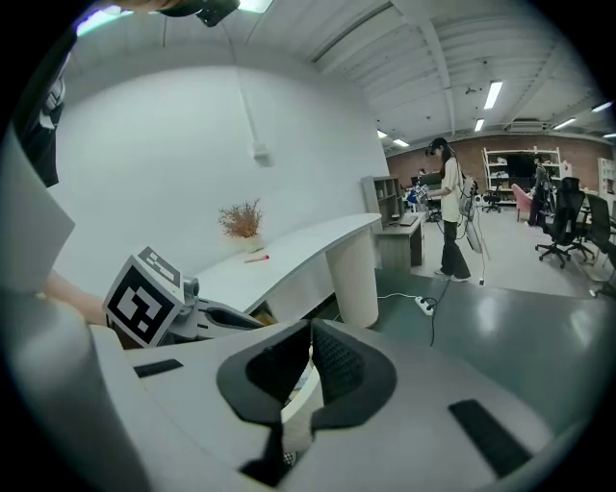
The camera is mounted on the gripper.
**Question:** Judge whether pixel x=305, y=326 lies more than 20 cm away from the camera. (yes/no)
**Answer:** No.

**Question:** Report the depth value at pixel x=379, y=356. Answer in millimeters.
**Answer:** 53

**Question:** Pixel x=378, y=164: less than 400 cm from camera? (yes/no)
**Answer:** Yes.

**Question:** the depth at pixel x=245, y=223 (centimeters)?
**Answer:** 65.8

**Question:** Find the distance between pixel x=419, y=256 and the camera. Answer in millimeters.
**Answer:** 1868

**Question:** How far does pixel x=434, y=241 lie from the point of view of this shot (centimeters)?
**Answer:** 238.1

